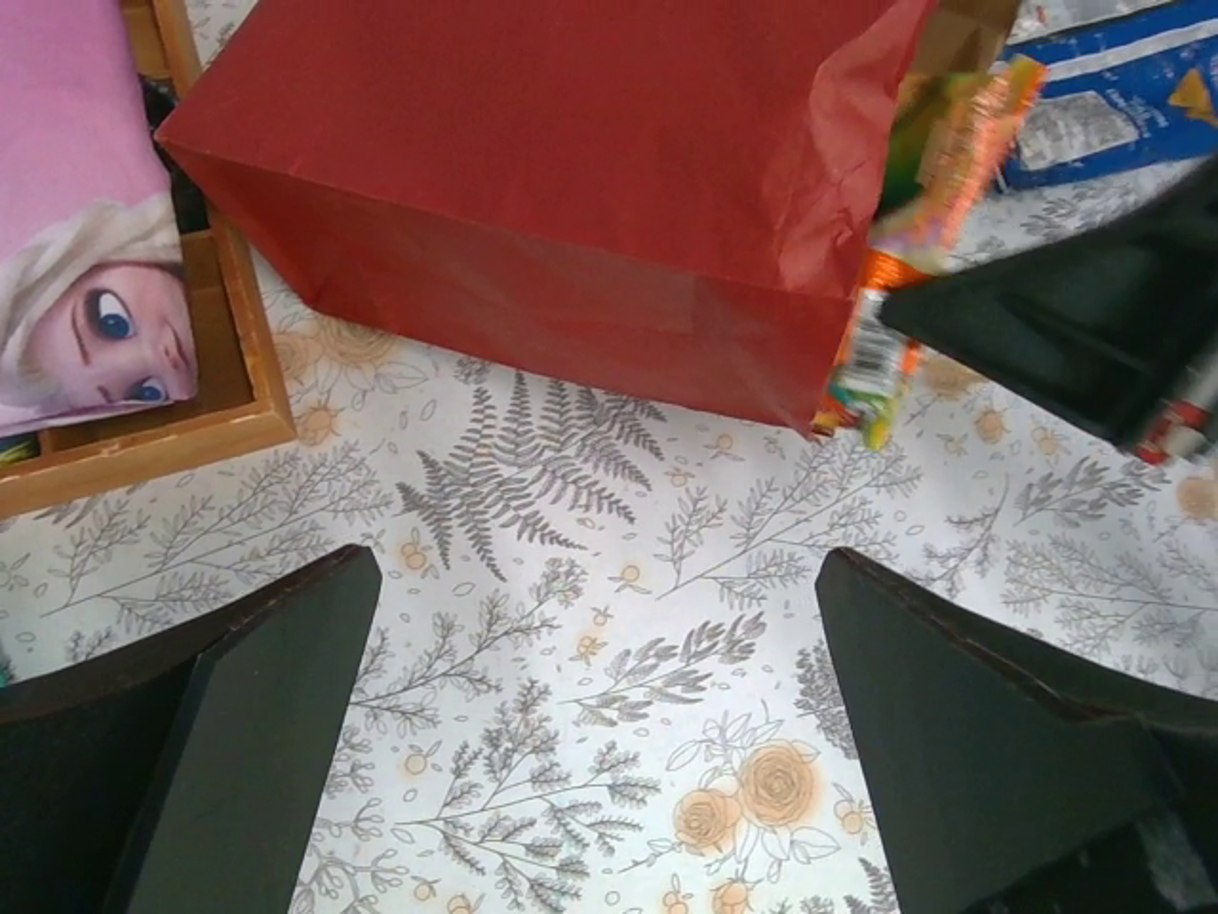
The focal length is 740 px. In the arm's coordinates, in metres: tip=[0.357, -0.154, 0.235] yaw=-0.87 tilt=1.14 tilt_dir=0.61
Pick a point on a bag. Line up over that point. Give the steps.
Bag: at (491, 238)
Where the gripper would land: (511, 619)
Offset right in the image: about -0.022 m
Offset up in the image: about 0.109 m
Image right, in the arm's axes = (cos(yaw), sin(yaw)) = (cos(-0.87), sin(-0.87)) = (0.645, -0.764)
Image up, in the arm's axes = (-sin(yaw), cos(yaw)) = (0.764, 0.645)
Move = offset right * image right + offset up * image up = -0.022 * (0.645, -0.764) + 0.109 * (0.764, 0.645) = (0.069, 0.087) m
Target = tip + move = (0.357, -0.154) + (0.069, 0.087) = (0.426, -0.067) m
Distance to move = sqrt(0.069^2 + 0.087^2) = 0.111 m
Lined up before the move (within 0.02 m)? 0.111 >= 0.02, so no
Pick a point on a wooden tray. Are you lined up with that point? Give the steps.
Wooden tray: at (238, 414)
Where the gripper would land: (511, 619)
Offset right in the image: about -0.122 m
Offset up in the image: about 0.081 m
Image right, in the arm's axes = (cos(yaw), sin(yaw)) = (cos(-0.87), sin(-0.87)) = (0.645, -0.764)
Image up, in the arm's axes = (-sin(yaw), cos(yaw)) = (0.764, 0.645)
Move = offset right * image right + offset up * image up = -0.122 * (0.645, -0.764) + 0.081 * (0.764, 0.645) = (-0.017, 0.145) m
Target = tip + move = (0.357, -0.154) + (-0.017, 0.145) = (0.340, -0.009) m
Distance to move = sqrt((-0.017)^2 + 0.145^2) = 0.146 m
Lined up (within 0.02 m)? 0.146 >= 0.02, so no
